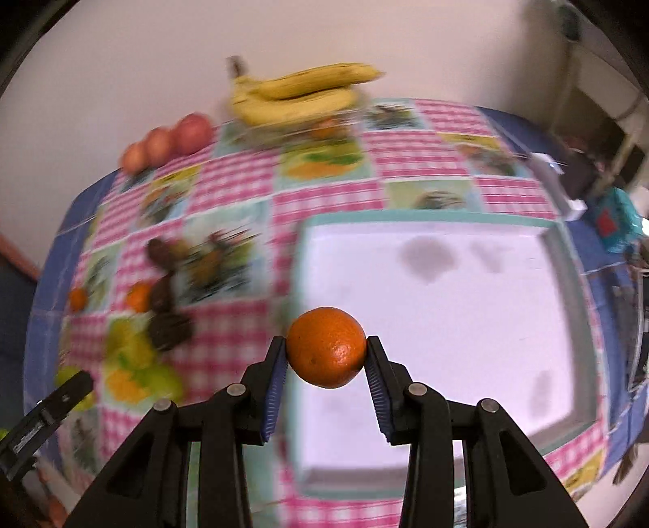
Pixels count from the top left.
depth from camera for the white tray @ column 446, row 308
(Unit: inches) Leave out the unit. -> 7.8
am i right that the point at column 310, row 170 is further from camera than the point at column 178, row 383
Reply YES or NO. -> YES.
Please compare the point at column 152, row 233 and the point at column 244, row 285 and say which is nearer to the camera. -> point at column 244, row 285
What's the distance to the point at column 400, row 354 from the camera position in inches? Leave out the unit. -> 7.4
